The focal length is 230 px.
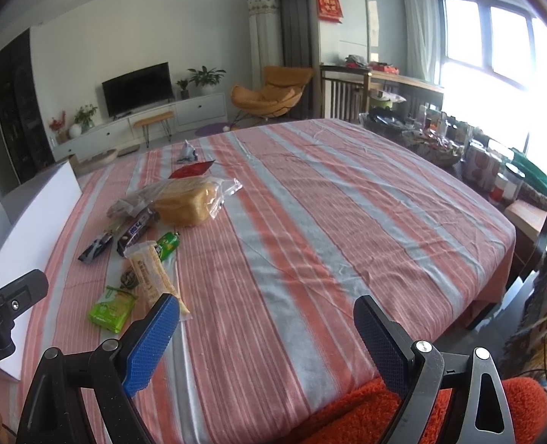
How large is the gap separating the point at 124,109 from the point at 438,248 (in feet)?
10.48

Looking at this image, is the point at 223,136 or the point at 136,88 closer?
the point at 223,136

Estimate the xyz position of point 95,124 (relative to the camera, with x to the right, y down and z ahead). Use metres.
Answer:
(-2.245, -1.289, 2.160)

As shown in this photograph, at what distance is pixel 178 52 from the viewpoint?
213.9 cm

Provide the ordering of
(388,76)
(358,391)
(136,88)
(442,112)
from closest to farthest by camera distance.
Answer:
(358,391) → (442,112) → (388,76) → (136,88)

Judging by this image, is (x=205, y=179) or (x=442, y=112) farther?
(x=442, y=112)

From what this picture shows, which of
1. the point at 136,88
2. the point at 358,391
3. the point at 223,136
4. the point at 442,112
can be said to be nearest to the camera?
the point at 358,391

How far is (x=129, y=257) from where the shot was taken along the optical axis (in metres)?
0.23

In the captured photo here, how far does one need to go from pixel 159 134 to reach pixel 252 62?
4.735 ft

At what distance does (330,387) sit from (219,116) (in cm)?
299.2

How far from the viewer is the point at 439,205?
350 mm

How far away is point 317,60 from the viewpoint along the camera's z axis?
2071 millimetres

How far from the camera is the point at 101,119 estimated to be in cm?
217.3

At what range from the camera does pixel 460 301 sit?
20.2 cm

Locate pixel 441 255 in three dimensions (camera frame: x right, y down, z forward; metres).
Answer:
(0.229, 0.042, 0.259)

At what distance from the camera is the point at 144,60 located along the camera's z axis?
2.02 metres

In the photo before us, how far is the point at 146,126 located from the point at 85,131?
90.9 centimetres

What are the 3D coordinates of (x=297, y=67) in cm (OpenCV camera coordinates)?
(29.7, -179.0, 228.4)

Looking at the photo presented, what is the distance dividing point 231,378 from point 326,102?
264.2 centimetres

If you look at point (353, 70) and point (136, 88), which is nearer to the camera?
point (353, 70)

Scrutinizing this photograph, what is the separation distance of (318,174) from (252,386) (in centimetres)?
37.2

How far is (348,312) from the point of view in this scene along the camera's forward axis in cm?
21.0

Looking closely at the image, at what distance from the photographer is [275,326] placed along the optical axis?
20.4cm
